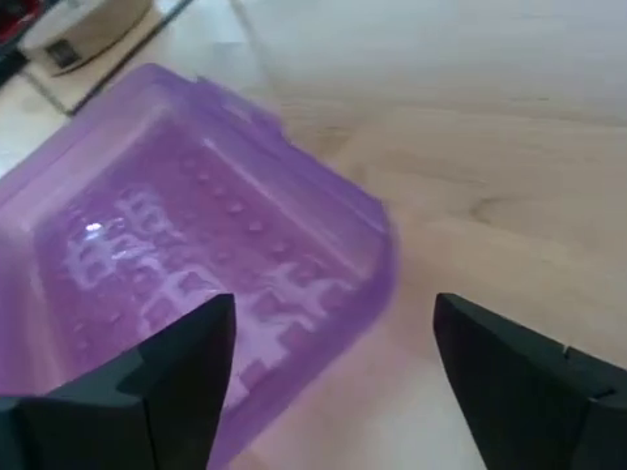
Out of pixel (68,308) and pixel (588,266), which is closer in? pixel (588,266)
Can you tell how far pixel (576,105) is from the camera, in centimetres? 14.8
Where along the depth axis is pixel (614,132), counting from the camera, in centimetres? 13.6
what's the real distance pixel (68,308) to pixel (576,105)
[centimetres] 22.0
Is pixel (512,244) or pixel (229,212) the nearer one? pixel (512,244)
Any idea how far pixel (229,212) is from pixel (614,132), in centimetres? 14.1
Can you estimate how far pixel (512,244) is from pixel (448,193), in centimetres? 2.9
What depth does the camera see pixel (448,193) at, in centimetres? 14.7
